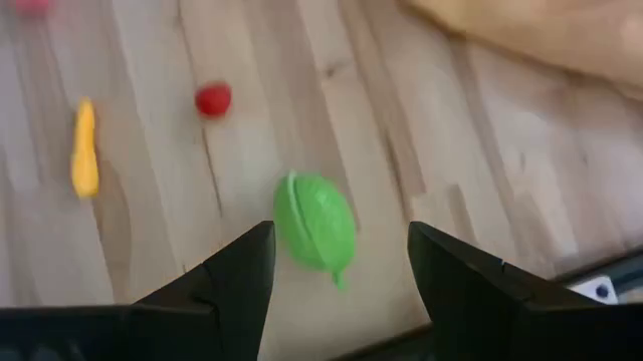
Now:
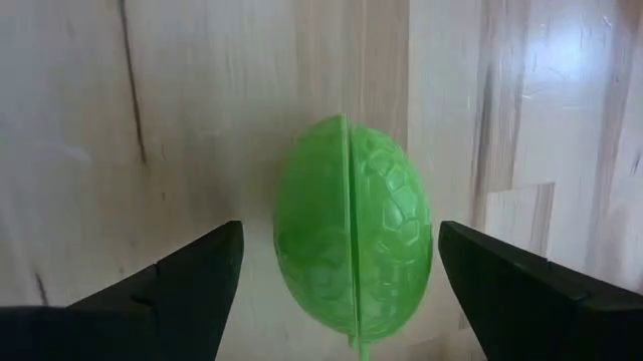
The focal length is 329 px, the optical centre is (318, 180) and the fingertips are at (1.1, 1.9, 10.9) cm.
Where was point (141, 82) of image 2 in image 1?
[217, 178]
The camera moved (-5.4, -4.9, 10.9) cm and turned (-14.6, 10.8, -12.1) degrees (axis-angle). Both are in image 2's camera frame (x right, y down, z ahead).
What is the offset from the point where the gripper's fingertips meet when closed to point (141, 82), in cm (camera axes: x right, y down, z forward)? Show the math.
In image 1: (217, 178)
Lens distortion: small
Without the rotation = (217, 178) rotated by (14.6, -10.8, 12.1) degrees = (150, 57)
Parallax in y = 57 − 82 = -25 px
Pixels from centre = 57 − 180 = -123 px
Depth = (focal length × move down − pixels from centre × move ahead) / parallax = (329 × (-4.9) − (-123) × 10.9) / (-25) = (-1612.1 − (-1340.7)) / (-25) = -271.4 / (-25) = 10.9 cm
Right of the camera = (x − centre x) × depth / focal length = (141 − 318) × 10.9 / 329 = -5.9 cm
Down from the camera = (y − centre y) × depth / focal length = (82 − 180) × 10.9 / 329 = -3.2 cm
Offset = (right, down, depth) − fingertips = (-5.9, -3.2, 10.9) − (1.1, 1.9, 10.9) = (-7.0, -5.1, 0.0) cm
Between the fingers? no
